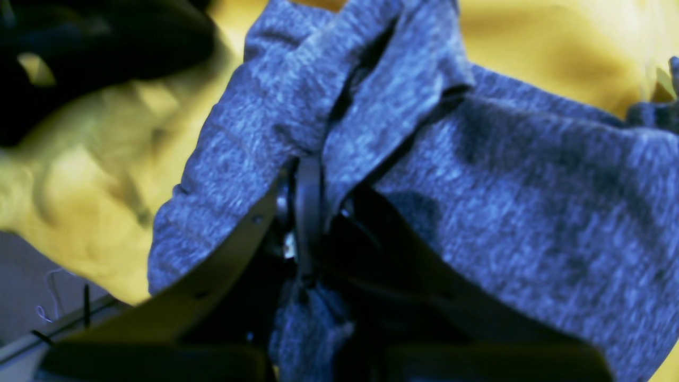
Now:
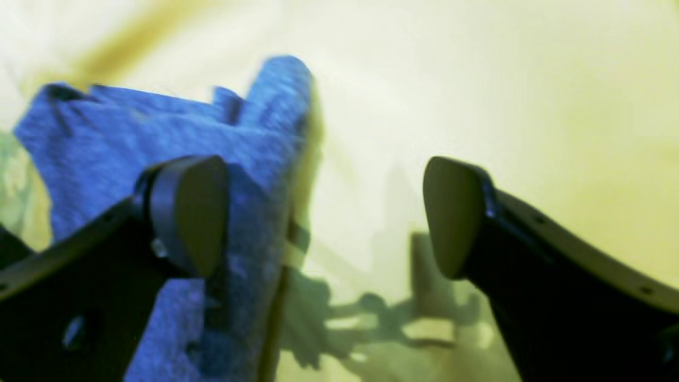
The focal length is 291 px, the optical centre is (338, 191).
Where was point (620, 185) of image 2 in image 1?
out of view
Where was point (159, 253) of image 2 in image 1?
on the gripper
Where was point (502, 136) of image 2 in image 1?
out of view
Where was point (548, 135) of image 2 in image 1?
out of view
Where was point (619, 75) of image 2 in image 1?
out of view
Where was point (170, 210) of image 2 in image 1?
moved
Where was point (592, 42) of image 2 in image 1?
out of view
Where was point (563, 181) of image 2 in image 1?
out of view
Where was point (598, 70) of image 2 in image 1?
out of view
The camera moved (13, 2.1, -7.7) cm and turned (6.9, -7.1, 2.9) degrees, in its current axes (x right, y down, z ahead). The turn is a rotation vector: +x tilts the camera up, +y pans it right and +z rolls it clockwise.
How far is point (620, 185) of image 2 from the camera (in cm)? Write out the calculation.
Match in image 1: out of view, so can't triangulate
Depth ≈ 11.6 cm
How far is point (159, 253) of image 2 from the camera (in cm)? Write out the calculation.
Match in image 1: it moves with the camera, so can't triangulate
Depth ≈ 7.2 cm
